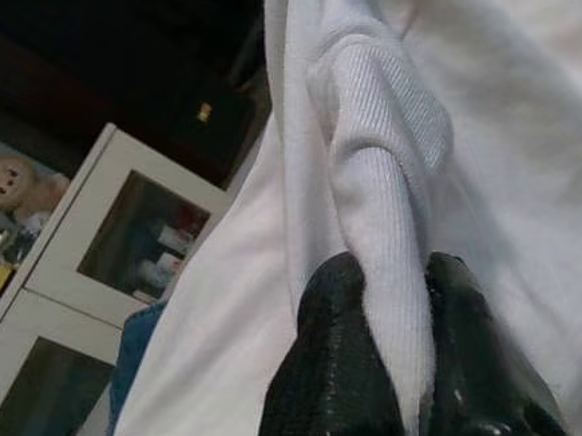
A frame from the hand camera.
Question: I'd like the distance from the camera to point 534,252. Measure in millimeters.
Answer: roughly 122 millimeters

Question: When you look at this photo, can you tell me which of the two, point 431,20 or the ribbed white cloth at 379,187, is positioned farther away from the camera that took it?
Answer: point 431,20

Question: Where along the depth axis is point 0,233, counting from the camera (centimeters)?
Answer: roughly 128.5 centimeters

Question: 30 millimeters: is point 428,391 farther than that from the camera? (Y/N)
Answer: Y

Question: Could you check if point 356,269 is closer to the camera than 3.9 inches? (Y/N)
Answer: Y

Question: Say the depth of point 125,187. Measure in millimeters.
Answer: roughly 1140 millimeters

